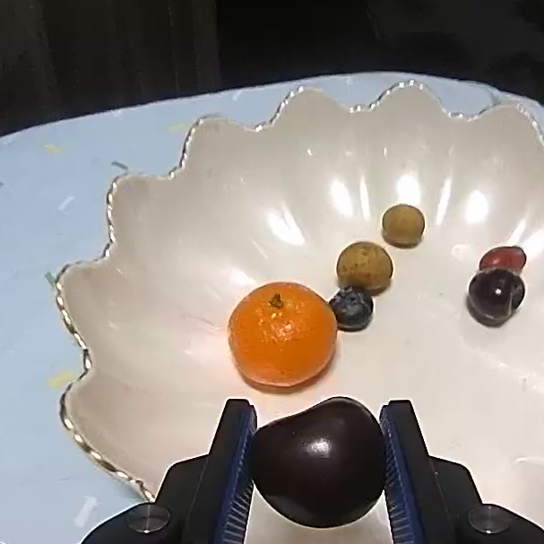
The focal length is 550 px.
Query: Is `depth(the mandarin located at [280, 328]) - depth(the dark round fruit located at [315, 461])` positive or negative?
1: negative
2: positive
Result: 2
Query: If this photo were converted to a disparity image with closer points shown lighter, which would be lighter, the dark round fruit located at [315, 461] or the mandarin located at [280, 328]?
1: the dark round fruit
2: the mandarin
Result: 1
